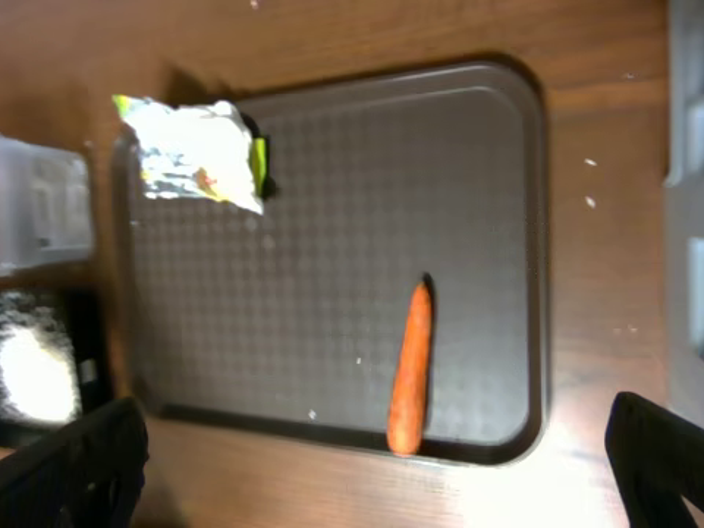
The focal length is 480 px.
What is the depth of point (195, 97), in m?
0.45
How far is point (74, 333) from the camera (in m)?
0.51
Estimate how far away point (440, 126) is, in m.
0.36
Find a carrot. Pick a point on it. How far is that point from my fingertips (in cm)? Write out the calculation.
Where the fingertips would meet: pixel (364, 436), depth ≈ 9.5 cm
Carrot: pixel (407, 409), depth ≈ 36.0 cm
Ahead = object depth − fingertip depth = 36.0 − 9.5 = 26.5 cm
Right of the fingertips ≈ 3.2 cm
Down from the fingertips ≈ 7.7 cm
Total distance = √(ahead² + right² + down²) = √(26.5² + 3.2² + 7.7²) = 27.8 cm
